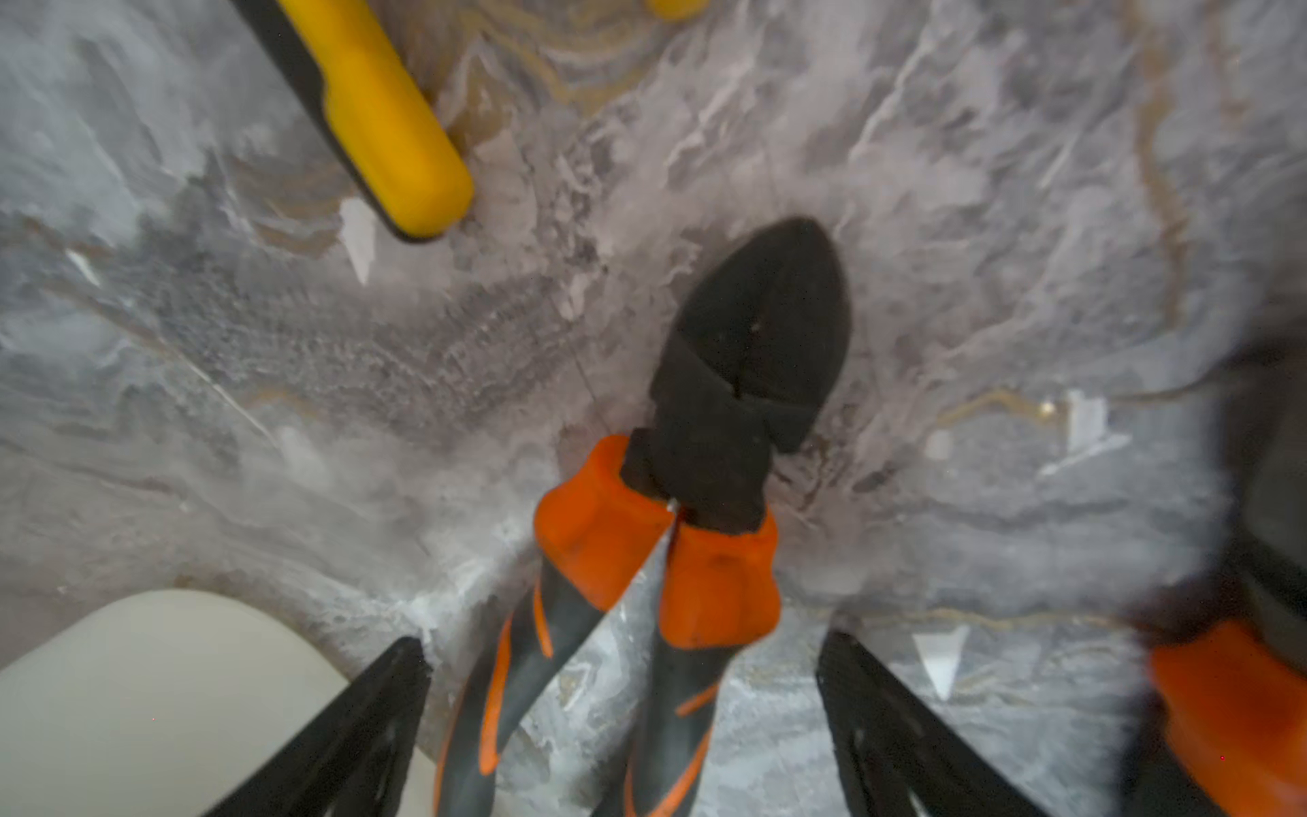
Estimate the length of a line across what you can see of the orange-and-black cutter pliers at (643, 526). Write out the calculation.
Physical size ~ 3.8 cm
Opposite edges: (554, 489), (773, 580)
Apparent size = sqrt((773 - 554)**2 + (580 - 489)**2) = 237 px
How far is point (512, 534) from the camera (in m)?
0.098
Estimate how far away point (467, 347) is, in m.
0.082
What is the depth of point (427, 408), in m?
0.089
